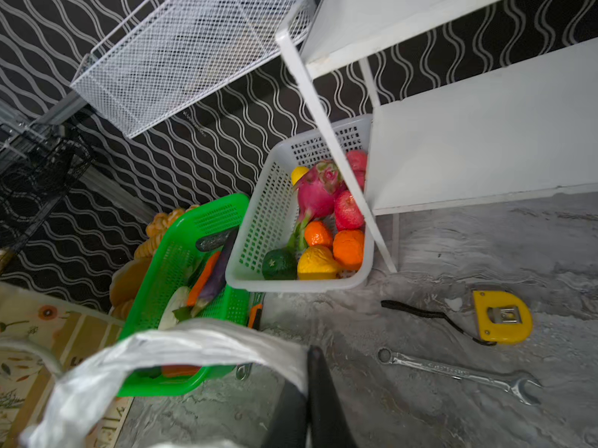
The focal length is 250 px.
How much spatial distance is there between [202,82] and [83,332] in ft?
1.61

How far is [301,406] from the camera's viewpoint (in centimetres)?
6.8

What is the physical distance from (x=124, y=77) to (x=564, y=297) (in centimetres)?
65.9

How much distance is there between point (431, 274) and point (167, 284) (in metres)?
0.57

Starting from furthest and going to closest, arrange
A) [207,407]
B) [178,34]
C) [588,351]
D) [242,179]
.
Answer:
[242,179], [207,407], [178,34], [588,351]

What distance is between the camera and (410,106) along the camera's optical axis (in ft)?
1.19

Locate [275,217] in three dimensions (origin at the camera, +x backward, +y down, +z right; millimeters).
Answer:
(-564, -14, -51)

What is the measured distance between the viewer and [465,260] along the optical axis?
0.37 m

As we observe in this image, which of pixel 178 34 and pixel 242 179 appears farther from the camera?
pixel 242 179

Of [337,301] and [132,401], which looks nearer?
[337,301]

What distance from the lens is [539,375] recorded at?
0.27 m

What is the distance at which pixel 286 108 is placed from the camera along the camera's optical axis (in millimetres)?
548

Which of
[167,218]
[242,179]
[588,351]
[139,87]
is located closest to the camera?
[588,351]

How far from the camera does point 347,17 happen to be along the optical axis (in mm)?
194

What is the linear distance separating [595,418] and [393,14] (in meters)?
0.39

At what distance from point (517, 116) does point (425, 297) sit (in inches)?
9.54

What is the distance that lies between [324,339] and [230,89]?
0.50 m

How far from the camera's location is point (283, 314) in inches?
18.76

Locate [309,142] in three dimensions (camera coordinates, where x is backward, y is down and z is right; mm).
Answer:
(-580, -178, 24)

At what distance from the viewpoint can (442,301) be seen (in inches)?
14.07

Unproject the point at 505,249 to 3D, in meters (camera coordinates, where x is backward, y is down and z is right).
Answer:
(-0.351, 0.034, 0.296)

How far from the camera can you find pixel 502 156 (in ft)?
0.83
